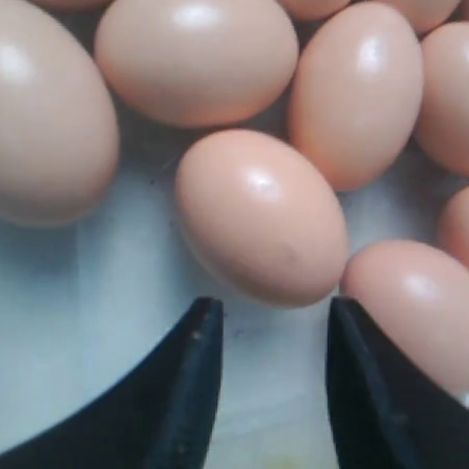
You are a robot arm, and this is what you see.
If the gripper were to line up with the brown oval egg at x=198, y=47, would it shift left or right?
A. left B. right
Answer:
A
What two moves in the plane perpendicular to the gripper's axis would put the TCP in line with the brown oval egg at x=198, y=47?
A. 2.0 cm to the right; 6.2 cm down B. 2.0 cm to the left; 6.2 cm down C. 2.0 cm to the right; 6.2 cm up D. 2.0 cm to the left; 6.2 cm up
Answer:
D
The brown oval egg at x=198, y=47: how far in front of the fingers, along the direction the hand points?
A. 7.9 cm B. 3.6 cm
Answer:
B
